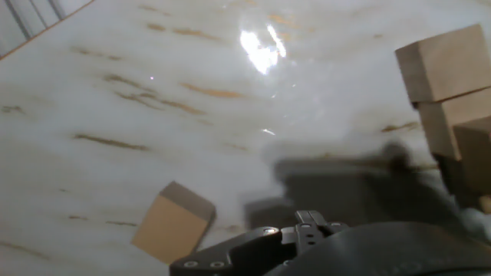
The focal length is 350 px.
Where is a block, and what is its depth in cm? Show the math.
Pixel: (443, 61)
Edges: (437, 36), (454, 96)
Apparent size = √((454 - 437)² + (96 - 36)²) = 62 px
Actual size ≈ 5.6 cm
Depth = focal length × actual size / apparent size = 350 × 5.6 / 62 = 31.6 cm
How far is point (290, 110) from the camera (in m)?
0.39
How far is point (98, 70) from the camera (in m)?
0.39
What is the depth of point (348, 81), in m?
0.38
